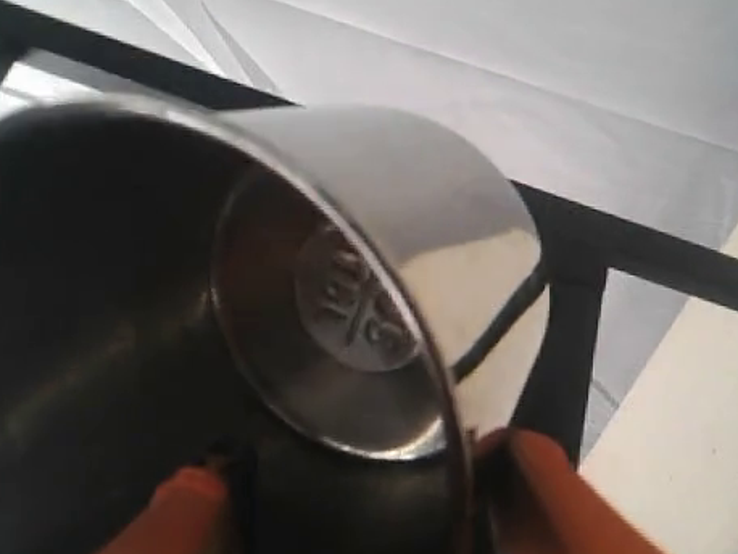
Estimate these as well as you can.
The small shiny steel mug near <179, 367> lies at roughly 16.0cm from the camera.
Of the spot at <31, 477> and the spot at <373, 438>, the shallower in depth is the spot at <31, 477>.
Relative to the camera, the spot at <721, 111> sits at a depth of 49.1cm.
